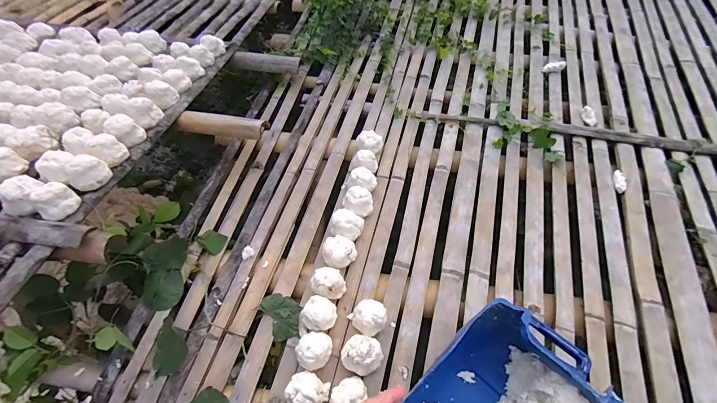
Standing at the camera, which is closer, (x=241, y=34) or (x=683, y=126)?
(x=683, y=126)

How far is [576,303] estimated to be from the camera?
0.714 metres

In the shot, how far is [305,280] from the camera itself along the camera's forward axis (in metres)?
0.779

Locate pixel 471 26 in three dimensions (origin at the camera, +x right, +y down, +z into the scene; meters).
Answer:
(0.427, -0.661, 1.277)

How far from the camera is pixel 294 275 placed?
2.550 feet

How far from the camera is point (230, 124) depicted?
0.883 metres

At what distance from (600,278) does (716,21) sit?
3.847ft

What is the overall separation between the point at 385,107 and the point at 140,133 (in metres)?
0.679

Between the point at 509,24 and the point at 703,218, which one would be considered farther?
the point at 509,24

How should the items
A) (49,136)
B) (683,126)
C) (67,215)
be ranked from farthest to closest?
(683,126) > (49,136) > (67,215)

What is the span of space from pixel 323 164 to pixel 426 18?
0.794 metres

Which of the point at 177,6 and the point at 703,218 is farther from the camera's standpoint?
the point at 177,6

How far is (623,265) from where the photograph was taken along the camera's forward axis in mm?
751

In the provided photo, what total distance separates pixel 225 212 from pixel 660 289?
1.011m

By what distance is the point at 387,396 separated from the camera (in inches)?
17.08

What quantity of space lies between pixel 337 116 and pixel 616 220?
0.798 meters

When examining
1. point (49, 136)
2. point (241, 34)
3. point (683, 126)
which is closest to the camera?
point (49, 136)

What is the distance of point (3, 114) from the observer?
0.778 m

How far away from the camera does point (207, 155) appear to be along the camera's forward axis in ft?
5.718

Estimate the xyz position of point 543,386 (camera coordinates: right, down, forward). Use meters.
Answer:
(0.307, 0.307, 0.562)

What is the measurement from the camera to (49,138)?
74.6 centimetres

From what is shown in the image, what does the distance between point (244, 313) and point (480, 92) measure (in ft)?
3.090

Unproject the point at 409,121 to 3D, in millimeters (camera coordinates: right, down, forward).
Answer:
(157, -243, 1030)
